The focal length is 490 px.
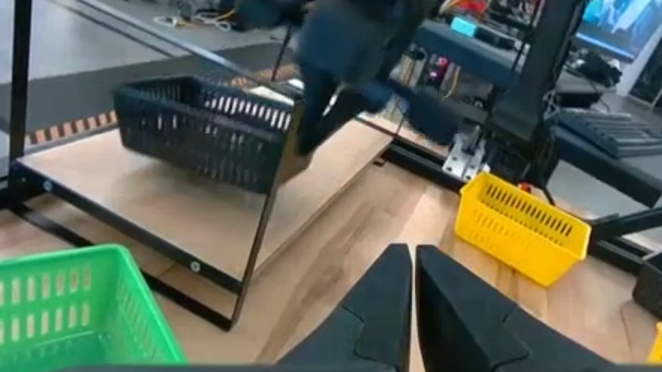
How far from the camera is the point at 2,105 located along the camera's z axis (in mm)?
2268

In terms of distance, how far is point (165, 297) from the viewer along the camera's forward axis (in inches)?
14.62

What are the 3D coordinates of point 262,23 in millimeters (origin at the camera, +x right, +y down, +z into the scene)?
(-50, -122, 367)

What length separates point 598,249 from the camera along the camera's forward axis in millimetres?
667

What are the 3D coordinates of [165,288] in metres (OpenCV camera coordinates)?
(-0.124, 0.077, 0.377)

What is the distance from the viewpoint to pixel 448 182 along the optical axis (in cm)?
71.2

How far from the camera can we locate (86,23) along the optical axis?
138.19 inches

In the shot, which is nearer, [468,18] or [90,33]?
[468,18]

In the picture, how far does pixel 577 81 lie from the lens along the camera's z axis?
1245 millimetres

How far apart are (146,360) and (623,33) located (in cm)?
140.2

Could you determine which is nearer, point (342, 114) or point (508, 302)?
point (508, 302)

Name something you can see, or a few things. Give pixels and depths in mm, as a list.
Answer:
- shelf (172, 183): 416 mm

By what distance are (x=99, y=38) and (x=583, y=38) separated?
10.354ft

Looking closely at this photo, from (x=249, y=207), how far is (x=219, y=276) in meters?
0.089

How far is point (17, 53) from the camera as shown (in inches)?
13.26

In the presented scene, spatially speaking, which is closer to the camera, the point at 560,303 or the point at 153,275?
the point at 153,275

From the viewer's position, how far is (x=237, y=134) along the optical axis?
35.5cm

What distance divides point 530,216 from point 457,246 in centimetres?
12.0
